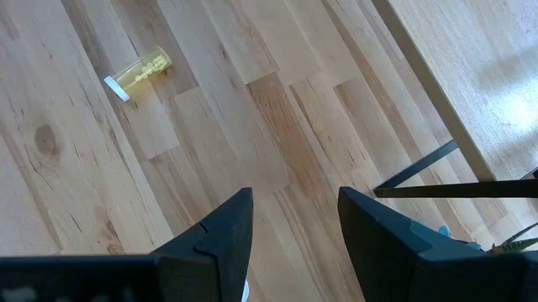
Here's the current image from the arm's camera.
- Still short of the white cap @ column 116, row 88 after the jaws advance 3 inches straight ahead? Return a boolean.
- True
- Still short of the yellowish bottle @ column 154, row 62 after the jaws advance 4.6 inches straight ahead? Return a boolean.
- True
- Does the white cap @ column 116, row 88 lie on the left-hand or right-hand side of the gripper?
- Left.
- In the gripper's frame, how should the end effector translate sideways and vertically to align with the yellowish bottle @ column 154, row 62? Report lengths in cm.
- Left: 14 centimeters, up: 4 centimeters.
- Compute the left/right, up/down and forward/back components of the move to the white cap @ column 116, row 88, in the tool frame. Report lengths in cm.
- Left: 16 centimeters, up: 2 centimeters, forward: 16 centimeters.
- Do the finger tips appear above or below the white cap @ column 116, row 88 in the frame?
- Below.
